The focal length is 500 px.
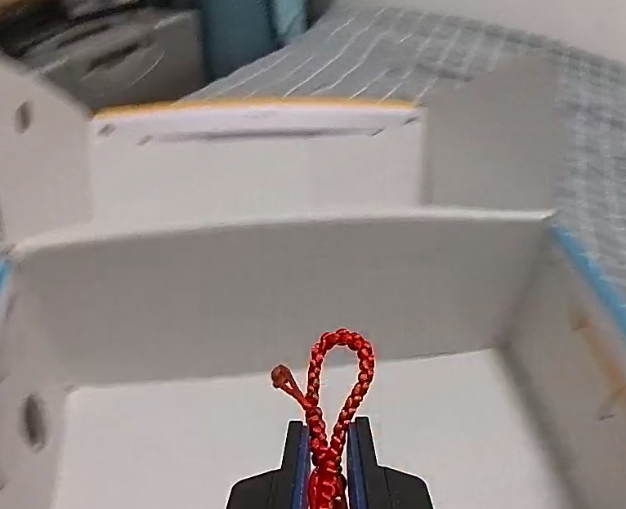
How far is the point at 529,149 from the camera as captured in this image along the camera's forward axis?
1.066 ft

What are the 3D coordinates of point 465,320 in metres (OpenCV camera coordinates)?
(0.106, 0.045, 0.336)

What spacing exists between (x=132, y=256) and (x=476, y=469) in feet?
0.790

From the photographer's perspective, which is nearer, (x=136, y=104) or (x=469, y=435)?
(x=469, y=435)

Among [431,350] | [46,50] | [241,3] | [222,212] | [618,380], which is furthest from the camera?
[241,3]

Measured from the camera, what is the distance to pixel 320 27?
3.602 ft

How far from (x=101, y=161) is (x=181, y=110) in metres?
0.093

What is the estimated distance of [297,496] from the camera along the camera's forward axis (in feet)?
0.290

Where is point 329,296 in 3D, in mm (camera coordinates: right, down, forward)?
(10, 26, 305)

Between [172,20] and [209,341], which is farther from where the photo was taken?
[172,20]

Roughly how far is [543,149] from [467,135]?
0.124 meters

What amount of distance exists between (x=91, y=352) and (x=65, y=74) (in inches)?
19.78

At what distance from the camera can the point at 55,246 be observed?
251 mm

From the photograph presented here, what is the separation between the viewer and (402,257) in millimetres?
296

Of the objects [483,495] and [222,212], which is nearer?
[483,495]

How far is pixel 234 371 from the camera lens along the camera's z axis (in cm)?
32.9

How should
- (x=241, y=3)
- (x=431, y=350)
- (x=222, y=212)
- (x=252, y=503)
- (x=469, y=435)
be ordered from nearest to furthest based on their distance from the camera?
(x=252, y=503) → (x=469, y=435) → (x=431, y=350) → (x=222, y=212) → (x=241, y=3)

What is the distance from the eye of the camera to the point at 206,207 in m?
0.482

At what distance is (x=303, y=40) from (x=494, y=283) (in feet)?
2.923

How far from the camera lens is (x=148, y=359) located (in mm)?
310

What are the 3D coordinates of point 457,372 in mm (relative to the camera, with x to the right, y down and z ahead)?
(103, 83, 341)

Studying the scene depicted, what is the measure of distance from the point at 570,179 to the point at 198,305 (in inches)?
22.35

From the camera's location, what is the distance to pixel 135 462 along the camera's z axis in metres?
0.274
